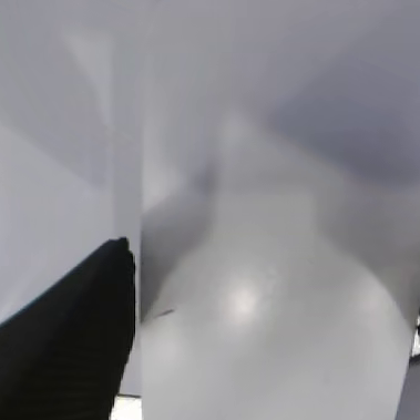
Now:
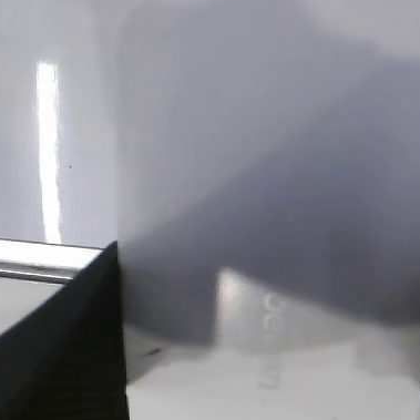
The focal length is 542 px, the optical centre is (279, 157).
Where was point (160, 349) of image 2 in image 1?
moved
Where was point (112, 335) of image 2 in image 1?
on the gripper
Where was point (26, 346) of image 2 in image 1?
on the gripper
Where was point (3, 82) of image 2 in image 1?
out of view
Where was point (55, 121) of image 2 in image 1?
out of view
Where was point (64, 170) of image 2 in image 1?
out of view
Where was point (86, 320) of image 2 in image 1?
on the gripper
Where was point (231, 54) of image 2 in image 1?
out of view
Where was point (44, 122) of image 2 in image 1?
out of view
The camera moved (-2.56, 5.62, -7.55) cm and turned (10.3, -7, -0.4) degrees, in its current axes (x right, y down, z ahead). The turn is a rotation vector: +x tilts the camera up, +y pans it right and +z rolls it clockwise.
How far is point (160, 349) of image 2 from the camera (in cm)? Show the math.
In image 1: it moved, so can't triangulate
Estimated depth: about 10.7 cm
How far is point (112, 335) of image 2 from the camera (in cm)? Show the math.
In image 1: it moves with the camera, so can't triangulate
Estimated depth: about 9.7 cm
